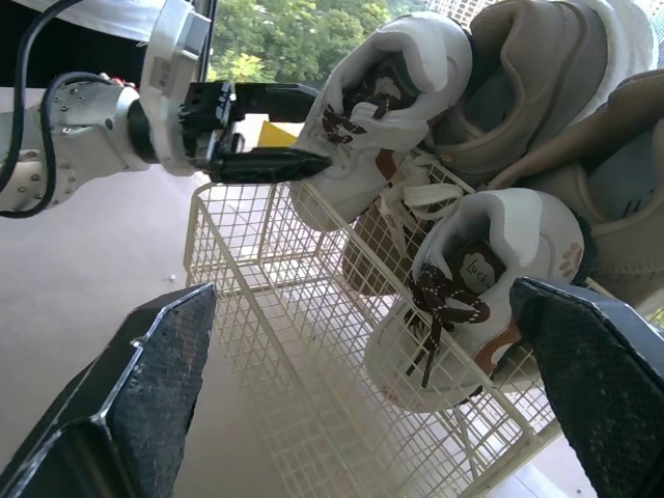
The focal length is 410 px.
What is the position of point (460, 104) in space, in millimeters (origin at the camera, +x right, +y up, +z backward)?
(78, 91, -250)

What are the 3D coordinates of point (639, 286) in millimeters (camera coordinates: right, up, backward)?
(141, -16, -184)

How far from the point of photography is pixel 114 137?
0.268 meters

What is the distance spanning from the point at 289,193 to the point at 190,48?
0.113 metres

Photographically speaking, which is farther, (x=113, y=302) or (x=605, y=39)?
(x=113, y=302)

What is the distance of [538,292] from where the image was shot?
3.53 inches

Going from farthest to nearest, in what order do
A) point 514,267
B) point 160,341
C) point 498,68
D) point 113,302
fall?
1. point 113,302
2. point 498,68
3. point 514,267
4. point 160,341

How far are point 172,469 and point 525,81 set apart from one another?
0.228 metres

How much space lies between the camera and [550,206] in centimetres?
17.8

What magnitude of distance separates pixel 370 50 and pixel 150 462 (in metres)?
0.226

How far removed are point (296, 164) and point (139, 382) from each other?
215 mm

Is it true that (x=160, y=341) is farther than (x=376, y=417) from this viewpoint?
No

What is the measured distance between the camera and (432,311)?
0.192 meters

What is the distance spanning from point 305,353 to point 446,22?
25.5 centimetres

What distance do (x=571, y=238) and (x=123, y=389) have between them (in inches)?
7.12

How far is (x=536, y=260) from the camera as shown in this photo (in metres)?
0.171

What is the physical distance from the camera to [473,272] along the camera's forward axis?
19.9 centimetres

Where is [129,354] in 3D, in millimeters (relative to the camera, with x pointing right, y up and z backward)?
(-33, -17, -66)

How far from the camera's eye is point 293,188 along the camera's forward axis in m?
0.291

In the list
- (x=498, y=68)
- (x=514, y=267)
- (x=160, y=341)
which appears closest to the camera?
(x=160, y=341)

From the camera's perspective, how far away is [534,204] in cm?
17.5

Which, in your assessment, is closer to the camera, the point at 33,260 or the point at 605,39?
the point at 605,39

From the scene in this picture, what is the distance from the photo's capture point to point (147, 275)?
0.354 m
